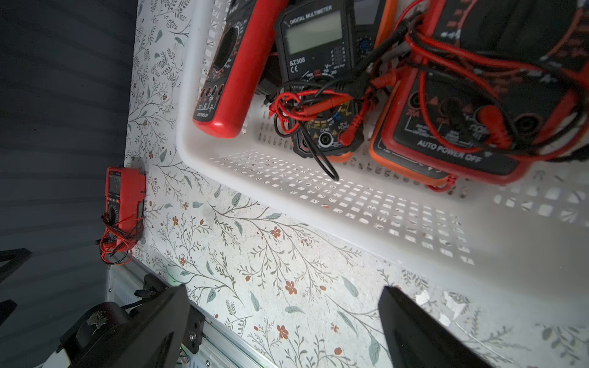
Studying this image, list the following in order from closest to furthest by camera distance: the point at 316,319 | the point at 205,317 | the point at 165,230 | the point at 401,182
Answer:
the point at 401,182 < the point at 316,319 < the point at 205,317 < the point at 165,230

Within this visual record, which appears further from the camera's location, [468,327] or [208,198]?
[208,198]

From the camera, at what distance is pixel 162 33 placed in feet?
1.517

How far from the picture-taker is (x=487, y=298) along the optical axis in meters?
0.113

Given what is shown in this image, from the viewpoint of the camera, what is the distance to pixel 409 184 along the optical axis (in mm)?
220

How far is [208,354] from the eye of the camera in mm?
375

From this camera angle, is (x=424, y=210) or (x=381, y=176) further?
(x=381, y=176)

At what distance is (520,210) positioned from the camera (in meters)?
0.148

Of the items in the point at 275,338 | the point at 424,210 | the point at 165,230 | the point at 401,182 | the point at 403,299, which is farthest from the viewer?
the point at 165,230

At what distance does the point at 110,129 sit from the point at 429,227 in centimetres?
72.4

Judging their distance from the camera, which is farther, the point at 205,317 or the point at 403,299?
the point at 205,317

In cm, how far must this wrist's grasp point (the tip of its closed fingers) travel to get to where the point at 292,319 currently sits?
24.1

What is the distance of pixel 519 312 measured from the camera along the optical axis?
4.22 inches

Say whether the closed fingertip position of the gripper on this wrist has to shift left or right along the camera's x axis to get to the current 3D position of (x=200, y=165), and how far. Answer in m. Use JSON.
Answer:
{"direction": "left", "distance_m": 0.099}

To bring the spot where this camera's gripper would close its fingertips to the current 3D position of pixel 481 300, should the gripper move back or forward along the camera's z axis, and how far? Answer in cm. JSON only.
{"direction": "forward", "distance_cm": 2.0}

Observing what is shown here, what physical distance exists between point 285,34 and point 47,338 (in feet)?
2.691

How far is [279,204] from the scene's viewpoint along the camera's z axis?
0.184 metres

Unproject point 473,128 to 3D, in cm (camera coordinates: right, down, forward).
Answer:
(12.2, -3.2, 13.4)

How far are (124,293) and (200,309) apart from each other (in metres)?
0.306

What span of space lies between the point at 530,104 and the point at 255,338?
39.2cm

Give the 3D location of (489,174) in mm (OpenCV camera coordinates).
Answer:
(134, -4, 135)

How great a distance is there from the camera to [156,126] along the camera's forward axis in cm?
47.3

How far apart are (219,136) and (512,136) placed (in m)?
0.224

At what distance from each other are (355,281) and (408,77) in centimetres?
21.2

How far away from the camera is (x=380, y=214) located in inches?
6.80

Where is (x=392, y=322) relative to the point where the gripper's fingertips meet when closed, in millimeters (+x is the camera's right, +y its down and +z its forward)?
(44, 5, -9)

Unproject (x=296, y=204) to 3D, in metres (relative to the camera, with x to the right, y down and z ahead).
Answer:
(0.009, 0.019, 0.178)
